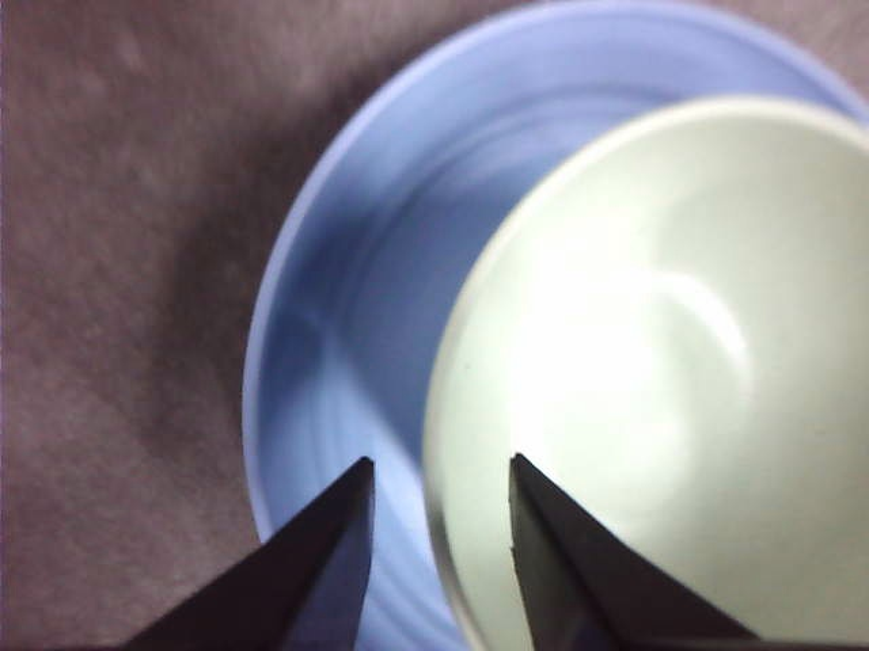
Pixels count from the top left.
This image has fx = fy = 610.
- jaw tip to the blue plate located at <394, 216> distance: 2.7 in.
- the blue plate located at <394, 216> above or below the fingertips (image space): Above.
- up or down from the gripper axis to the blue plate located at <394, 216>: Up.
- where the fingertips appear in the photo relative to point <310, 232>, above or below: Below.
